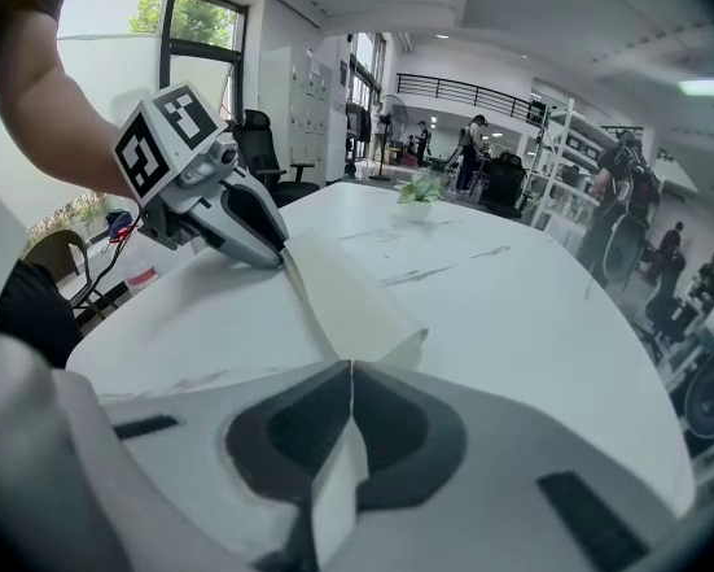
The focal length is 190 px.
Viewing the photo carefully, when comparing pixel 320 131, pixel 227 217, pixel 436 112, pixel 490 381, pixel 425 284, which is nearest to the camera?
pixel 490 381

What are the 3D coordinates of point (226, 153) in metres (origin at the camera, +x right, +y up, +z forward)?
(-0.124, 0.122, 0.138)

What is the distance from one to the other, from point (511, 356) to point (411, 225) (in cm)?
26.8

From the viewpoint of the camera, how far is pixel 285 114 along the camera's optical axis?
143.7 cm

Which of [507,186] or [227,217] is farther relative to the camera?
[507,186]

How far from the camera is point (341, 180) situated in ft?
9.489

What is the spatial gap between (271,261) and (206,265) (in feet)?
0.277

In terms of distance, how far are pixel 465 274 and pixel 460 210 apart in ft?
1.085

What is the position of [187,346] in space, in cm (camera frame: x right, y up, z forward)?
(-12.4, -4.8, 11.5)

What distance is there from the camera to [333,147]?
2402mm

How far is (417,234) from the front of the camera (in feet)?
1.013

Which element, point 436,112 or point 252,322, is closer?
point 252,322

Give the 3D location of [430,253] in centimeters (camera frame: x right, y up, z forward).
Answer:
(10.4, 4.4, 26.1)

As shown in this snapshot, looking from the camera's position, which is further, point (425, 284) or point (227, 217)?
point (425, 284)

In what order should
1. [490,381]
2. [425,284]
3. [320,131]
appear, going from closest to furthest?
[490,381]
[425,284]
[320,131]

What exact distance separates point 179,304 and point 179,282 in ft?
0.122

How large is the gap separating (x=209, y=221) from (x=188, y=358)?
11.3 centimetres

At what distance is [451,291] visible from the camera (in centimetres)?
19.9

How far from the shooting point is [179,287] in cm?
15.7

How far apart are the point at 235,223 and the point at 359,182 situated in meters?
3.156

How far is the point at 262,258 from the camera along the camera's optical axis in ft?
0.601

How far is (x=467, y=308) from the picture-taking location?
181mm

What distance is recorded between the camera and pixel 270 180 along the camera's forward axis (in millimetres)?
1290
